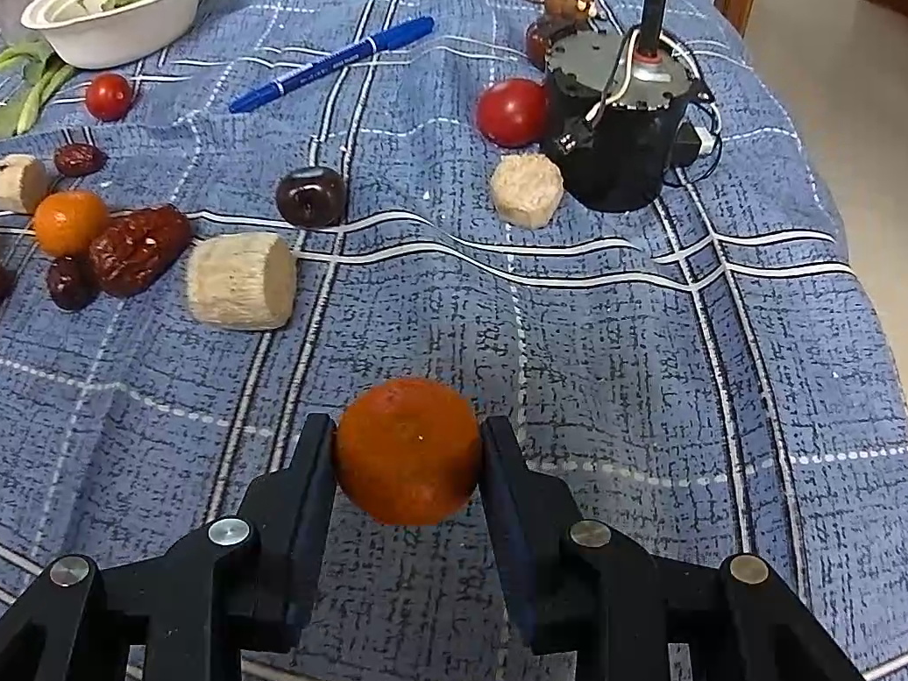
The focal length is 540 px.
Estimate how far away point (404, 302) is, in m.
0.18
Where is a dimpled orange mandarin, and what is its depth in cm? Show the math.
Position in the image: (408, 450)
Edges: (335, 451), (481, 451)
Size in pixels = 481 − 335 = 146 px
Real size ≈ 3.0 cm
Depth = focal length × real size ÷ size in pixels = 540 × 3.0 ÷ 146 = 11.1 cm
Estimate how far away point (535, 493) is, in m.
0.09
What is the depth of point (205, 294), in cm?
16.3
